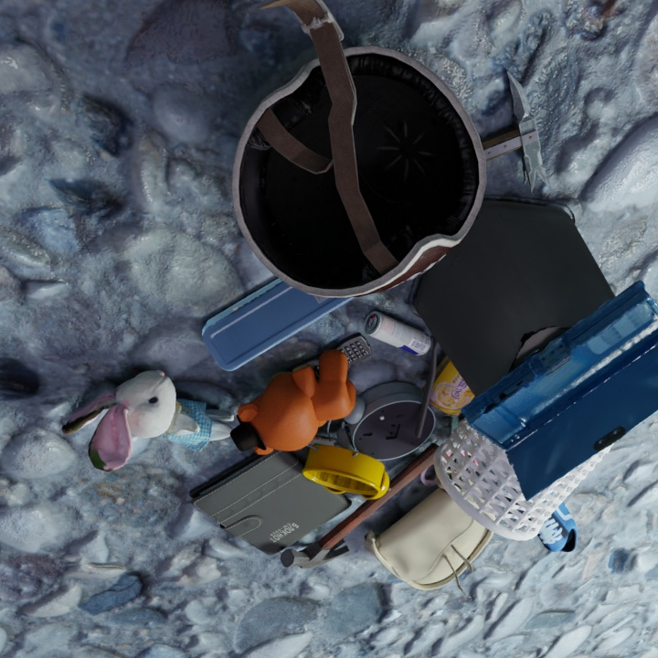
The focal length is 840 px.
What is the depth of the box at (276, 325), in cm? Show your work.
Edge pixels: (227, 371), (347, 298)
True size across the line of sight ≈ 16.9 cm
Apparent size = √((347 - 227)² + (371 - 298)²) = 140 px
Distance = focal length · true size / apparent size = 840 · 16.9 / 140 = 101.4 cm
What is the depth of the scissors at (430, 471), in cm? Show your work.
Edge pixels: (458, 416), (426, 486)
True size across the line of sight ≈ 11.9 cm
Apparent size = √((458 - 426)² + (486 - 416)²) = 77 px
Distance = focal length · true size / apparent size = 840 · 11.9 / 77 = 129.8 cm
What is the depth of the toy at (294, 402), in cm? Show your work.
Edge pixels: (236, 445), (348, 362)
True size across the line of sight ≈ 17.9 cm
Apparent size = √((348 - 236)² + (445 - 362)²) = 139 px
Distance = focal length · true size / apparent size = 840 · 17.9 / 139 = 108.2 cm
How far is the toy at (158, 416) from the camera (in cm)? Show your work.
Edge pixels: (88, 451), (234, 417)
True size across the line of sight ≈ 18.4 cm
Apparent size = √((234 - 88)² + (451 - 417)²) = 150 px
Distance = focal length · true size / apparent size = 840 · 18.4 / 150 = 103.0 cm
